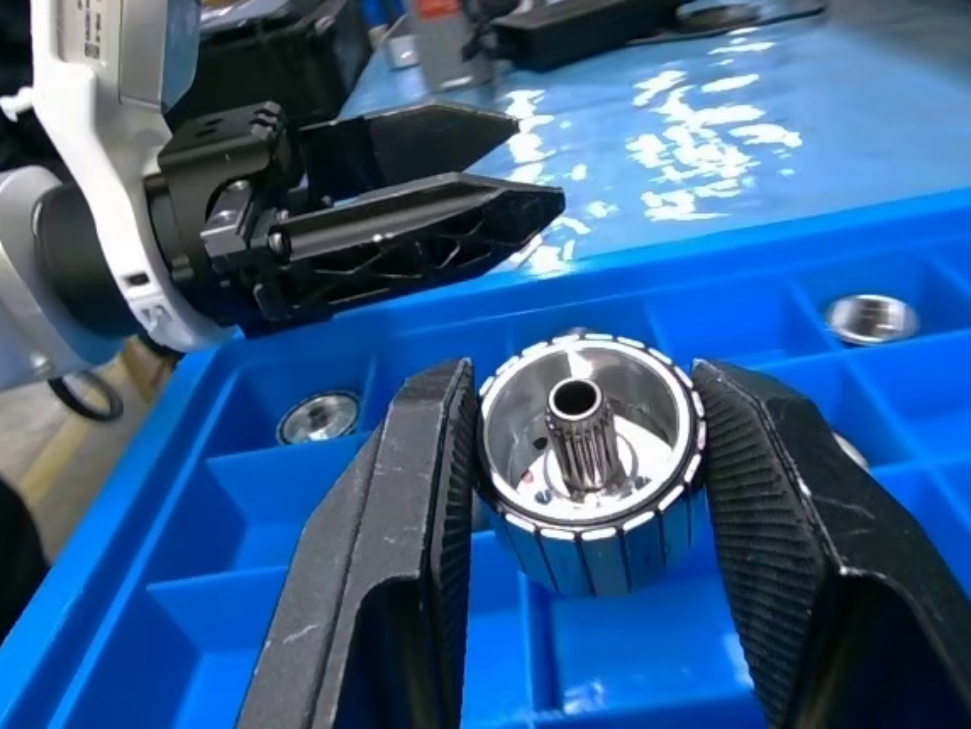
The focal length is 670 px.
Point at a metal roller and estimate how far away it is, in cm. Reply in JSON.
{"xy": [588, 455], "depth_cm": 8.9}
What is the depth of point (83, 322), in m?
0.184
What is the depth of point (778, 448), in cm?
7.2
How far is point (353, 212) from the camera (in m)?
0.159
